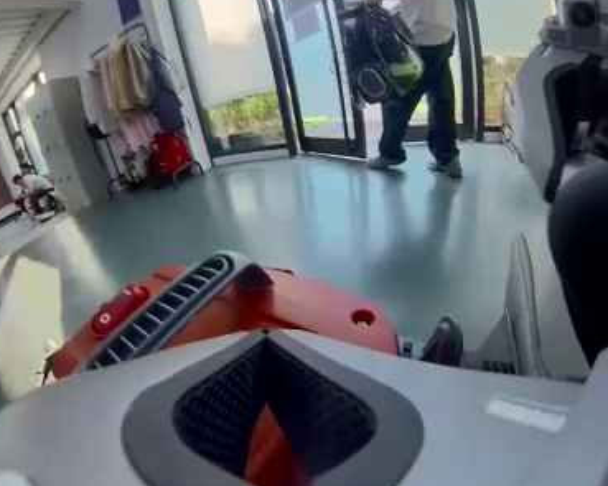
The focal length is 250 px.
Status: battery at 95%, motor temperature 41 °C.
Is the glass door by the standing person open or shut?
The glass door is open.

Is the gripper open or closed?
Can't tell from this view

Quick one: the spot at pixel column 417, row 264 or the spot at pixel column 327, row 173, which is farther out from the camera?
spot at pixel column 327, row 173

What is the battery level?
The battery is at 95%.

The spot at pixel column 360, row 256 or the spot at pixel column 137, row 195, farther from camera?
spot at pixel column 137, row 195

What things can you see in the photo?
Clothes rack, hanging clothes, red bag, people, glass doors, red object with a switch

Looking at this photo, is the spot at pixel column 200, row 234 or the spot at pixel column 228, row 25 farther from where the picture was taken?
spot at pixel column 228, row 25

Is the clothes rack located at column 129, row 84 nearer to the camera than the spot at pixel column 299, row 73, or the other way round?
clothes rack located at column 129, row 84

